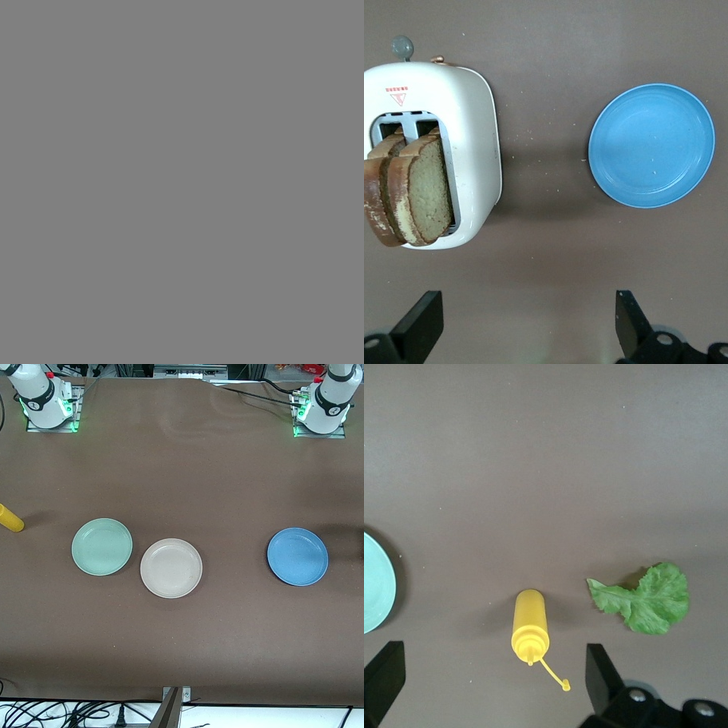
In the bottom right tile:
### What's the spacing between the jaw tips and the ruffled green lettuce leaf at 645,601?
39.9 cm.

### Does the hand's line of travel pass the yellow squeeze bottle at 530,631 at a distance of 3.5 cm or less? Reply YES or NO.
NO

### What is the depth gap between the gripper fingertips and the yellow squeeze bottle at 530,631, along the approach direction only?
About 20.3 cm.

